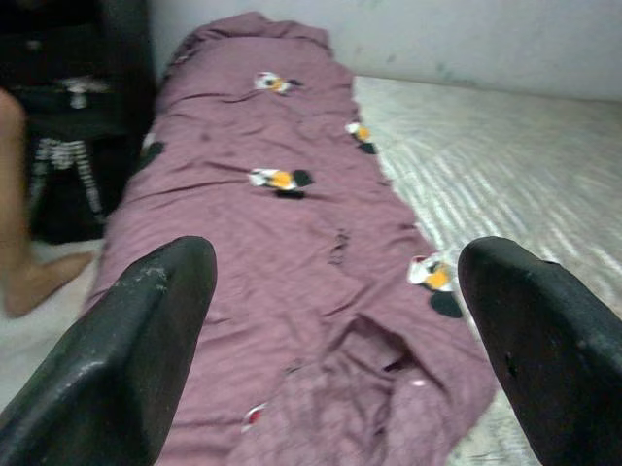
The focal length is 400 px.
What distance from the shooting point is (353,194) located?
74.5 centimetres

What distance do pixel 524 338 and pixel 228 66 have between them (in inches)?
43.86

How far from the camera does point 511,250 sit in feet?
0.29

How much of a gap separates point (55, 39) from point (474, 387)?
108.2cm

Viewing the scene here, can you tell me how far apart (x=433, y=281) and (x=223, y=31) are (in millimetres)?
984

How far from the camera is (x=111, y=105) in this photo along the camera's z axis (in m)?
1.01

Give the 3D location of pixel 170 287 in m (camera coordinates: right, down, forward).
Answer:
(-0.026, 0.010, 0.072)

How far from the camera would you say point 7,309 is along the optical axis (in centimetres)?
89.6

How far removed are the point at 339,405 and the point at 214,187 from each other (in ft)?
1.49

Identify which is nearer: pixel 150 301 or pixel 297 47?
pixel 150 301

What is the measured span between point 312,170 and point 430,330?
0.41 m

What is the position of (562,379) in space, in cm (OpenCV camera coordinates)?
(4.0, 2.3, 6.3)

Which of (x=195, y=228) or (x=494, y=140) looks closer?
(x=195, y=228)

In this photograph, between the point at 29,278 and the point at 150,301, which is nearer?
the point at 150,301

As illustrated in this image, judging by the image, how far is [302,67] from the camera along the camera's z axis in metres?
1.13

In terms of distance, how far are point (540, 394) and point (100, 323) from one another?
0.244 feet

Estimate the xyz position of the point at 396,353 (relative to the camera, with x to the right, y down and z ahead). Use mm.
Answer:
(90, 133, 436)

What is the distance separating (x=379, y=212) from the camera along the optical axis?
711 millimetres

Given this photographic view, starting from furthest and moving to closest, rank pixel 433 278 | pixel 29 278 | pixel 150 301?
pixel 29 278
pixel 433 278
pixel 150 301

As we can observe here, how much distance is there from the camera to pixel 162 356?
69mm

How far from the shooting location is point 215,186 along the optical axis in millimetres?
718

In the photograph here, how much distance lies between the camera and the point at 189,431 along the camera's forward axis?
37.8cm

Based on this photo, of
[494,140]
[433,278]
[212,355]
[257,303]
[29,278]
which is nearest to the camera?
[212,355]
